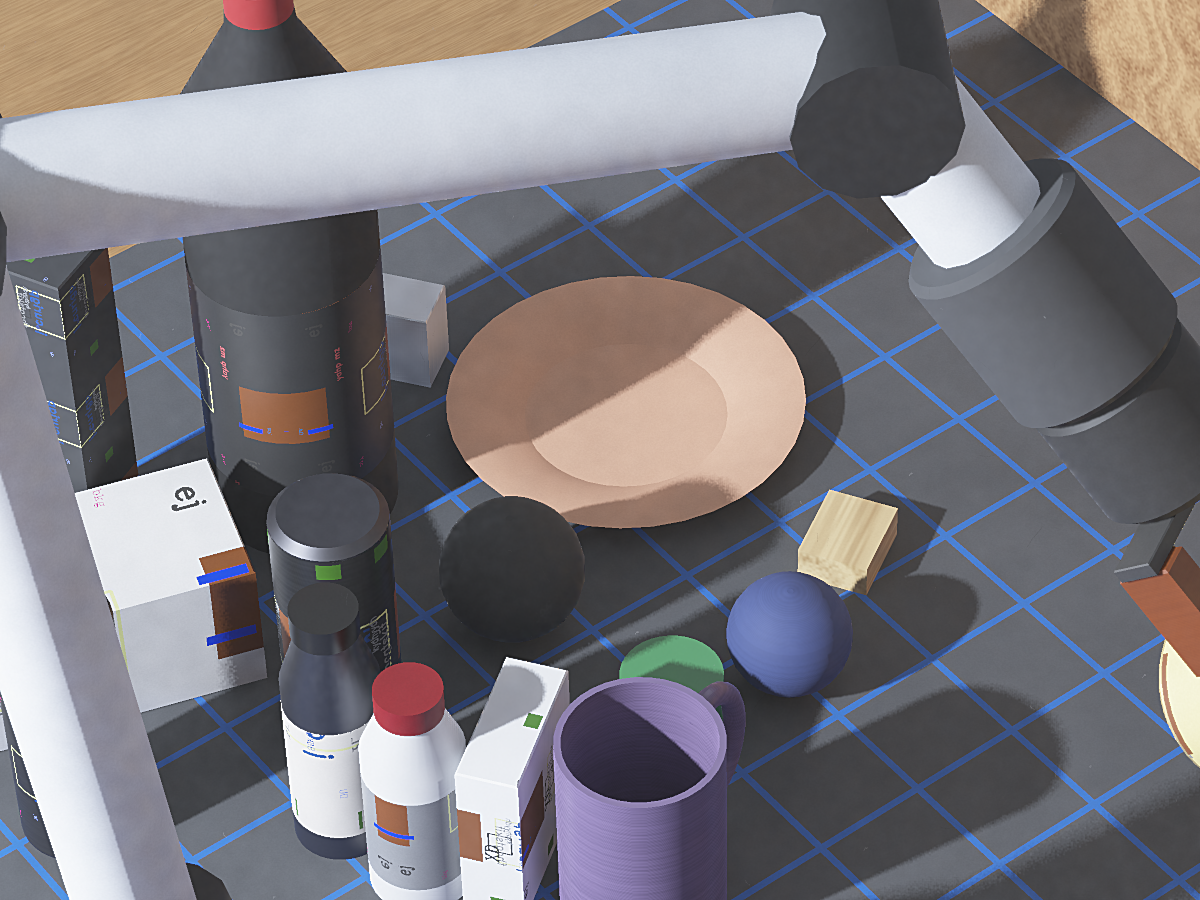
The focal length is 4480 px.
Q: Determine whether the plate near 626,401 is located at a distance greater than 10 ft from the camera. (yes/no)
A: no
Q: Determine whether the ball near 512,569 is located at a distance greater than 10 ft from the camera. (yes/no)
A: no
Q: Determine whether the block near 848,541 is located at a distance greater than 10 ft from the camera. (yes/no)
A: no
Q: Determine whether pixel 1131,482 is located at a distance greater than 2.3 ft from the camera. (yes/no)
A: yes
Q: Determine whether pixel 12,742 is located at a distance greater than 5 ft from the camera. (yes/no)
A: yes
